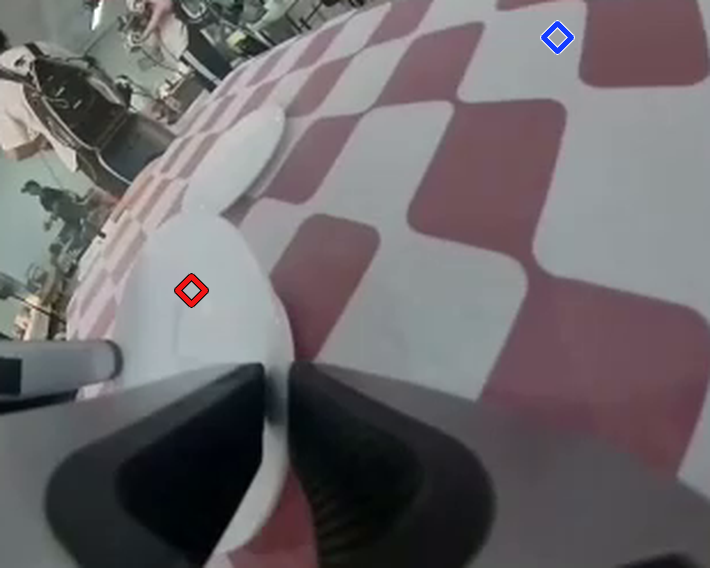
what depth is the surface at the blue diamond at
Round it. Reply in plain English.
It's roughly 16cm from the lens.

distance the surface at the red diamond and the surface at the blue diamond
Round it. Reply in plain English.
Best guess: 24cm.

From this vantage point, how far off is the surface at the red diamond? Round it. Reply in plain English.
Its depth is about 15cm.

